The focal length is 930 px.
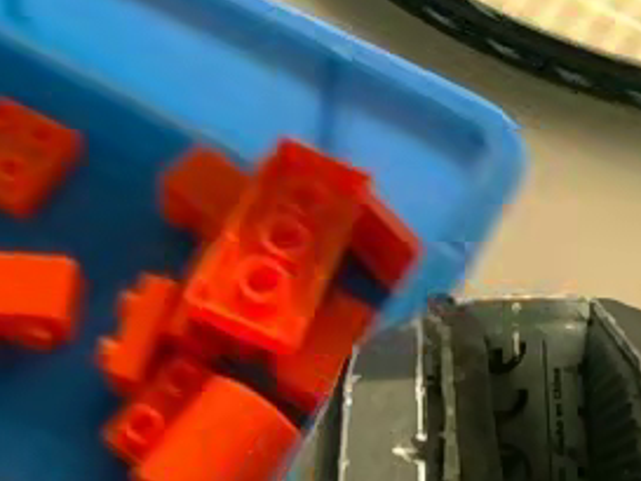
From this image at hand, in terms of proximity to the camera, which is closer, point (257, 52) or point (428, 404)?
point (428, 404)

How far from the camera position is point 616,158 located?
30.4 centimetres

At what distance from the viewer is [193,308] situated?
0.239 meters

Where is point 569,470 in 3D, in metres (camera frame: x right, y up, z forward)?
(0.024, -0.023, 0.089)

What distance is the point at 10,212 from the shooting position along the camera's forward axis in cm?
27.9

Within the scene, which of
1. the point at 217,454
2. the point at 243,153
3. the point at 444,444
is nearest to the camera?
the point at 444,444

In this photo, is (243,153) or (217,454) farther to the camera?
(243,153)

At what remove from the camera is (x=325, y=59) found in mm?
251

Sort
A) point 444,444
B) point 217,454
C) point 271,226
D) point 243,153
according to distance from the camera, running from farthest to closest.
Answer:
point 243,153 > point 271,226 > point 217,454 > point 444,444

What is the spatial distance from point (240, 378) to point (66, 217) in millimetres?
77

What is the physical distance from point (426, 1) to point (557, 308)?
0.260 metres

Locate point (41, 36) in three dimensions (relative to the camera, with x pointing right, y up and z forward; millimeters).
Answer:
(-89, 66, 309)

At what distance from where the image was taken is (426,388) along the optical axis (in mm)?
75

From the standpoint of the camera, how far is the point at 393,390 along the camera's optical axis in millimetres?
75

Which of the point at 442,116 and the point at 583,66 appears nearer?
the point at 442,116

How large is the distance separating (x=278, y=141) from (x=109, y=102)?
69 mm

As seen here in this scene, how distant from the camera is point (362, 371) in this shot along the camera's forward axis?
78 millimetres

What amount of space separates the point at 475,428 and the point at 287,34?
0.637 feet

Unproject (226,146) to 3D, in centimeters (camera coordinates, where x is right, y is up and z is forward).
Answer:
(-2.9, 2.9, 29.3)

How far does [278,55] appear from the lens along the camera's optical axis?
0.845 feet

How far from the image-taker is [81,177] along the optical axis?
290mm

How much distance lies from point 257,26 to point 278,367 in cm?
9.2

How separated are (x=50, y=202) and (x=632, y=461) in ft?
0.787
